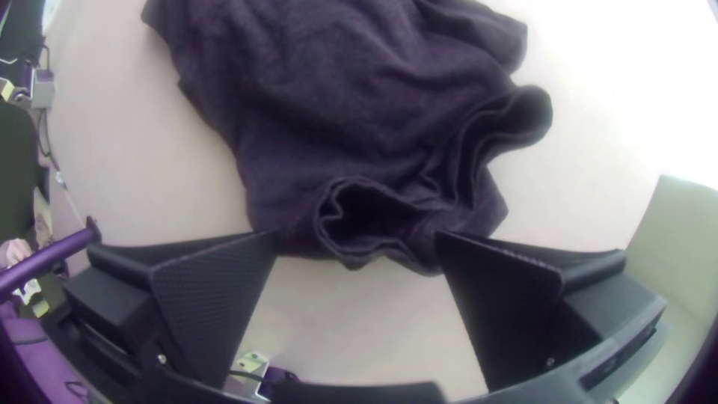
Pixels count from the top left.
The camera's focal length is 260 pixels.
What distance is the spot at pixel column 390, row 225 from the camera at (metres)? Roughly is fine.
The spot at pixel column 390, row 225 sits about 0.12 m away.

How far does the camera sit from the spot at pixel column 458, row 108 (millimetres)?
The depth is 135 mm.

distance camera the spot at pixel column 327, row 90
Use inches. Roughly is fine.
Its depth is about 5 in.

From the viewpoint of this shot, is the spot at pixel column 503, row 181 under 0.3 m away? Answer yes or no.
Yes.

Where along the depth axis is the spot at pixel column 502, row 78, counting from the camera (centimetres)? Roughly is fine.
14 cm, roughly.

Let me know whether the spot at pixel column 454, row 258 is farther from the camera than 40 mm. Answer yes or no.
Yes.

